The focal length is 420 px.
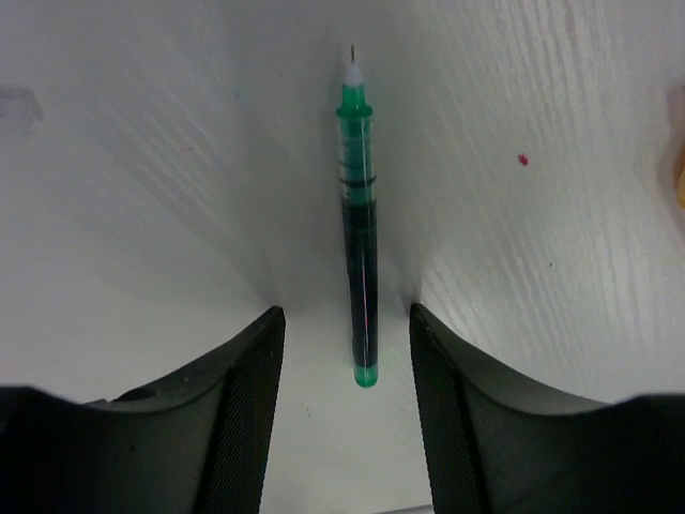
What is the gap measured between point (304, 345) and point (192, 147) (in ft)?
0.283

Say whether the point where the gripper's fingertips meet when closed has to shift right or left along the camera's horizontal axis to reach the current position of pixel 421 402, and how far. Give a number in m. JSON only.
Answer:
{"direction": "right", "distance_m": 0.023}

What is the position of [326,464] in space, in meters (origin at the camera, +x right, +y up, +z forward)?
(-0.012, -0.114, 0.233)

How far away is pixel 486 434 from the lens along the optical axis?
0.206 ft

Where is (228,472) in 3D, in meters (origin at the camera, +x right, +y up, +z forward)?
(-0.023, -0.041, 0.079)

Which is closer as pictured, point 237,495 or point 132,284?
point 237,495

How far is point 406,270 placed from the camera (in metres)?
0.137

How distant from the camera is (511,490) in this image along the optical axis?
6.0 centimetres

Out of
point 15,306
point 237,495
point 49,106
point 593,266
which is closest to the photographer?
point 237,495

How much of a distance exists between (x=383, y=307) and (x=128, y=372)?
0.387ft

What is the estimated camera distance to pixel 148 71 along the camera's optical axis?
0.327ft

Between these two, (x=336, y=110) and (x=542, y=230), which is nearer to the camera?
(x=336, y=110)

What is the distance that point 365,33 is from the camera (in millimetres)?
93

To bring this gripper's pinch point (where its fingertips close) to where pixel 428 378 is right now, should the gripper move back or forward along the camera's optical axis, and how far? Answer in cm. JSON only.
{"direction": "back", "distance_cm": 4.2}

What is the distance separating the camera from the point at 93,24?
9.3 centimetres

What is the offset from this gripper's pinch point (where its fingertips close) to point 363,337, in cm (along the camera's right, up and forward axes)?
(0.7, -1.0, 0.1)

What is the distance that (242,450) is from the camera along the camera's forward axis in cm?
9.0

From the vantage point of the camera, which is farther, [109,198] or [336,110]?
[109,198]

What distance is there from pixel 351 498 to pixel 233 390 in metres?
0.222

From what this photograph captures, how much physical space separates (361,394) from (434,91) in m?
0.132

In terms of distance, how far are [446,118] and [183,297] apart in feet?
0.351

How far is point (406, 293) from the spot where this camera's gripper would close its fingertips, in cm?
2.3

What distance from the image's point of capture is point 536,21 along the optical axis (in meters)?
0.089

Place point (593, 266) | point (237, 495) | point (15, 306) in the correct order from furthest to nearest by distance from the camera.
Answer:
point (15, 306) > point (593, 266) > point (237, 495)

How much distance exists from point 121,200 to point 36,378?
0.122 m

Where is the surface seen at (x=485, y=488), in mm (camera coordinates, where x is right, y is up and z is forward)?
(22, -38, 68)

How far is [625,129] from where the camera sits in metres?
0.104
